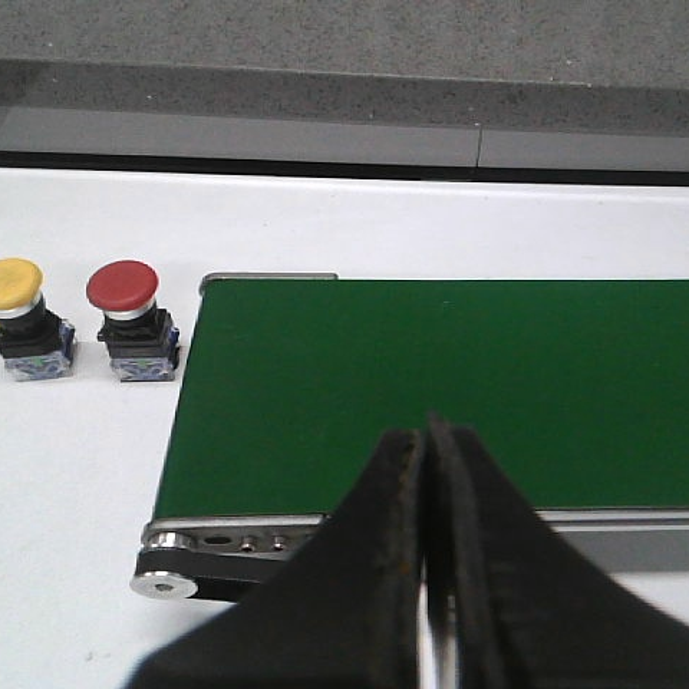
For the red button @ [122, 286], the width is 4 centimeters.
The red button @ [122, 286] and the yellow button @ [5, 286] are 6 centimeters apart.
Relative to the camera, the red button @ [122, 286] sits at a depth of 40 centimeters.
